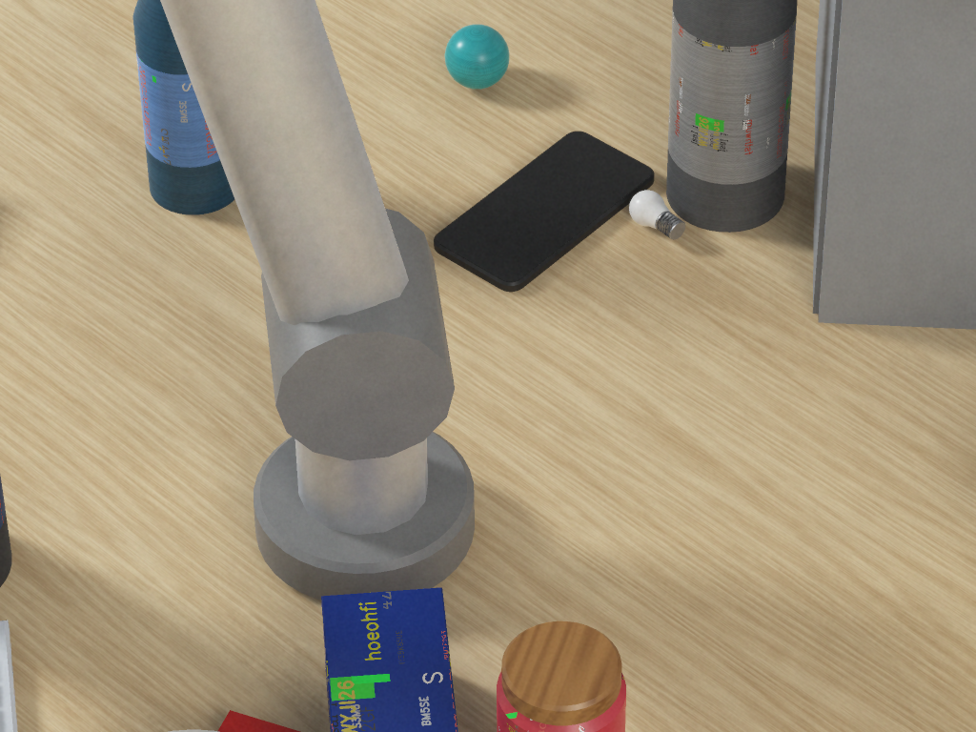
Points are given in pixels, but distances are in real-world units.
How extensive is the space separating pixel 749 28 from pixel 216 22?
0.486 meters

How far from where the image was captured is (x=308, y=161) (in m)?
1.847

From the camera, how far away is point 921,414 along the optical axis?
215.6 centimetres

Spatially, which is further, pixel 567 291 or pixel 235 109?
pixel 567 291

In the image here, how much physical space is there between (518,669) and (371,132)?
61.8 centimetres

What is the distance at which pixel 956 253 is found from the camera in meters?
2.167

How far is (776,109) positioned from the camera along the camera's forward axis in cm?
222.1

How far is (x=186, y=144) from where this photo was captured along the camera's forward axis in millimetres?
2252

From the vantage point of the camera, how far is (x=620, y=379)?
2180 mm

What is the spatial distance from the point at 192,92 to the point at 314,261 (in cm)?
36.2

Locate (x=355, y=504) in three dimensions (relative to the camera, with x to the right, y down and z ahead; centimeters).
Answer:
(-7.5, 7.8, 202.2)

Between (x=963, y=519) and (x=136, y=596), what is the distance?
0.481 m

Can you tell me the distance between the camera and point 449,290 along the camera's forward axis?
7.347ft

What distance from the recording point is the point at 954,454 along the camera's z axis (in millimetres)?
2131

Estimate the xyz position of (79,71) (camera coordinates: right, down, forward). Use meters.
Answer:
(-0.273, -0.197, 2.399)

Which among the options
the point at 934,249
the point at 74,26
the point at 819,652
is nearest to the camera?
the point at 819,652

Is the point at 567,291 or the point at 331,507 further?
the point at 567,291

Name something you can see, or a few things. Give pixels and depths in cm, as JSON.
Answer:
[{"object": "bulb", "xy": [655, 213], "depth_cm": 226.3}, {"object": "ball", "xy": [477, 56], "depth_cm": 235.1}]
